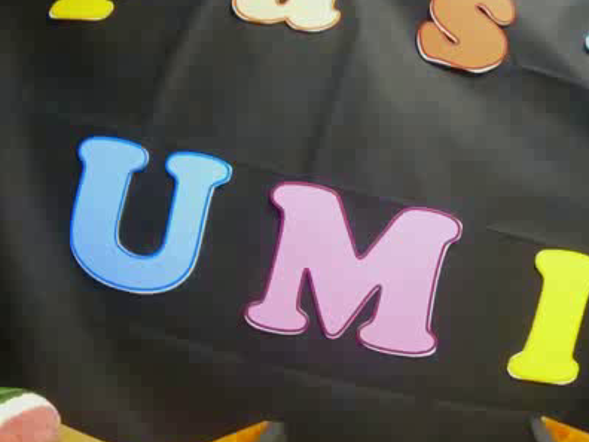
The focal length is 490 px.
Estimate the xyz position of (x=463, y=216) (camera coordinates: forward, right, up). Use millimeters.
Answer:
(903, 324, 11)

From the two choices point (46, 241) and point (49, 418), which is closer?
point (49, 418)

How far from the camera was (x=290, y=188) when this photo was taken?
938mm

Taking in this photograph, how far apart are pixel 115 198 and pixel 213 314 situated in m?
0.33

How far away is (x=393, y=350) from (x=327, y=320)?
0.455 feet

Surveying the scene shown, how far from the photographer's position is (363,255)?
2.977 feet

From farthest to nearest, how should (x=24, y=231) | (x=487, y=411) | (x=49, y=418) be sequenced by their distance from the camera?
(x=24, y=231)
(x=487, y=411)
(x=49, y=418)

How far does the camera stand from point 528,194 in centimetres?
89.9

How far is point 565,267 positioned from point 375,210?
1.353ft

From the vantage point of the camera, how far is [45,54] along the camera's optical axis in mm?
1022

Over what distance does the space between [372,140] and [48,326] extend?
31.71 inches

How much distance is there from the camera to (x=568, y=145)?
91.2cm

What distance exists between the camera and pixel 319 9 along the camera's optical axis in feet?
3.23

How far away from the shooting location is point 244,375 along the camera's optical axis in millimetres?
881

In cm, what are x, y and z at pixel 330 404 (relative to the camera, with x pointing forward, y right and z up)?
(86.1, 5.4, -39.3)

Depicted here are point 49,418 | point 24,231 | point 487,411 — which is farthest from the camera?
point 24,231

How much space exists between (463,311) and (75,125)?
3.042ft

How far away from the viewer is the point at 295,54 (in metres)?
0.98

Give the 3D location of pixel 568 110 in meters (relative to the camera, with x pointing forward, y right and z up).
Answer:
(0.927, 0.591, 0.287)

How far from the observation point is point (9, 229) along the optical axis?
3.141 ft

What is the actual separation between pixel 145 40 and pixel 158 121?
0.23 meters

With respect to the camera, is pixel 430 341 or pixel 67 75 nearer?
pixel 430 341

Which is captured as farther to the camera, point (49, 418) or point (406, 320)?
point (406, 320)
